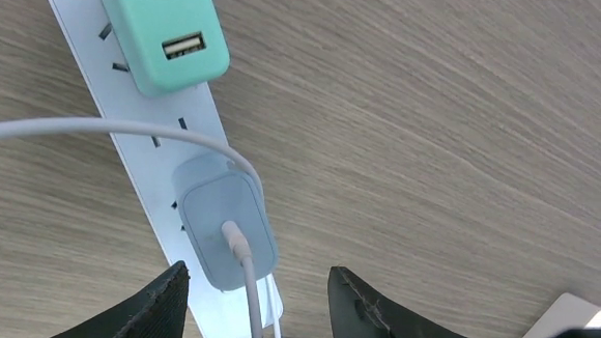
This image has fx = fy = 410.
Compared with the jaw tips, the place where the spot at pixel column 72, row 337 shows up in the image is lower.
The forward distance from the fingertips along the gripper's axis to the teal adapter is 3 centimeters.
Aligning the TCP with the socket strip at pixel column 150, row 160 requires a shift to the left.
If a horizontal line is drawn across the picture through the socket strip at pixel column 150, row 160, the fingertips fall below it.
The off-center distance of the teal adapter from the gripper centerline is 3 centimeters left.
